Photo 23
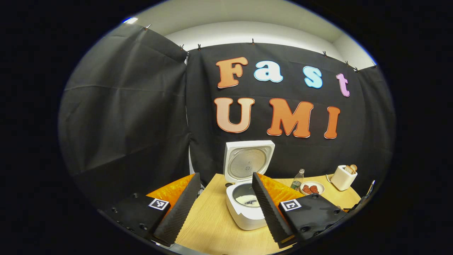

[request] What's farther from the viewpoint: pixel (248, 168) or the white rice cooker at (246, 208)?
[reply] Pixel (248, 168)
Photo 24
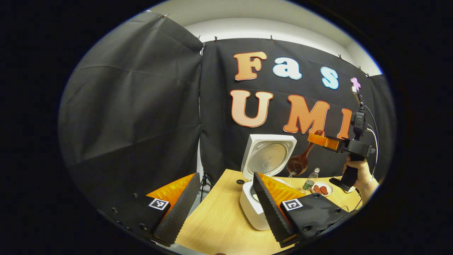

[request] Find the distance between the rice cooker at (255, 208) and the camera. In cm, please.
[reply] 30.1 cm
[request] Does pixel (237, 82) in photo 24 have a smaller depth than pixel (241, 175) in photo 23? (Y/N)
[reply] N
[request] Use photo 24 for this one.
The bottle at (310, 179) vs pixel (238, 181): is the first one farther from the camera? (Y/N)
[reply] N
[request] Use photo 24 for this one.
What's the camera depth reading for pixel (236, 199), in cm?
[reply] 51.5 cm
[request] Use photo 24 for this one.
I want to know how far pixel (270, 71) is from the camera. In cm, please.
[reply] 73.9 cm
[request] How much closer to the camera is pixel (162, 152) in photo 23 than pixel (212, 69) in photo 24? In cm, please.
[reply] 19.0 cm
